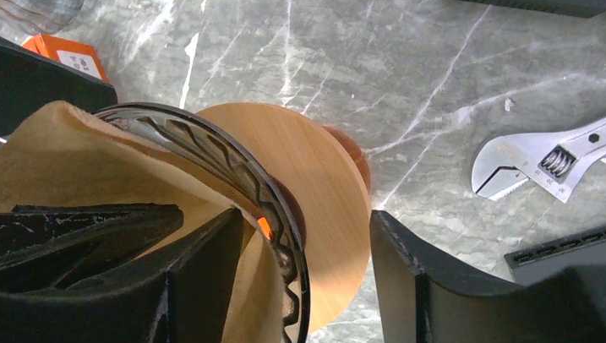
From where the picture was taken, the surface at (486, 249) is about 28.3 cm away.
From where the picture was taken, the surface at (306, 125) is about 16.3 cm away.
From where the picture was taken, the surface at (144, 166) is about 11.6 cm away.
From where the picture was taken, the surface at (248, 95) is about 31.8 cm away.
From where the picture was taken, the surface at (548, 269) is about 24.8 cm away.
